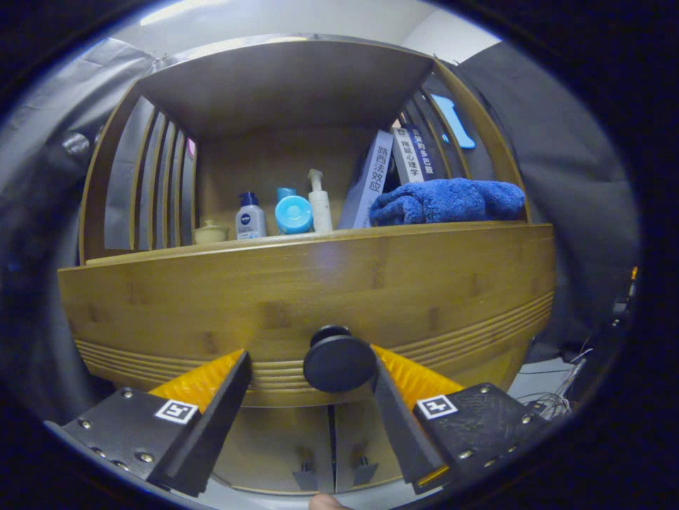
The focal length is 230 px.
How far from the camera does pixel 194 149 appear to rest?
18.31 inches

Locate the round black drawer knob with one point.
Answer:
[338, 363]

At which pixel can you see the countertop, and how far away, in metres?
[317,236], 0.175 metres

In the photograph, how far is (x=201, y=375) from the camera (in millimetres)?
93

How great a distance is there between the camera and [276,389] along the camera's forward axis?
14.9 cm

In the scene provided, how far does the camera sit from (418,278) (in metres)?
0.18

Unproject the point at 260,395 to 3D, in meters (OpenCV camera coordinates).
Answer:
(-0.059, 0.129, 0.145)

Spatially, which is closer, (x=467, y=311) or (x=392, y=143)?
(x=467, y=311)

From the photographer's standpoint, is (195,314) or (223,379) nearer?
(223,379)

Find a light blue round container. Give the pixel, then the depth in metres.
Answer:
(293, 214), 0.185 metres

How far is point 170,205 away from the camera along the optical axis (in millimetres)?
356

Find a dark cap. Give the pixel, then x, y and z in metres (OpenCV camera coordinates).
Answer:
(248,198), at (-0.181, -0.134, 0.433)

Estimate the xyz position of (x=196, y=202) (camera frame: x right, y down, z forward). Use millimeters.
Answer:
(-348, -156, 480)

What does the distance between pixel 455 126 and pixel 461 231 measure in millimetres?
804

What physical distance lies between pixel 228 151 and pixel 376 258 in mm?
560

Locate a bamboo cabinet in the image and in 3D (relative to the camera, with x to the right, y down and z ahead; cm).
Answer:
[303,282], at (-2.6, 2.3, 16.7)

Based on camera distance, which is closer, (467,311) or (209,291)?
(209,291)

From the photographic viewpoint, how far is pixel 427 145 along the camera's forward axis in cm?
40.4

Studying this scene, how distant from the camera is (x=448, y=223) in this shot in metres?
0.20

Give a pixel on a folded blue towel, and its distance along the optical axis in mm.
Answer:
(448, 201), 208 mm

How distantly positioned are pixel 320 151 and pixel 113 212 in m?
0.61

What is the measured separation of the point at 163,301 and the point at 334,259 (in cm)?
14.7

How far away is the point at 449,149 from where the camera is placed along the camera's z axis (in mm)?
347
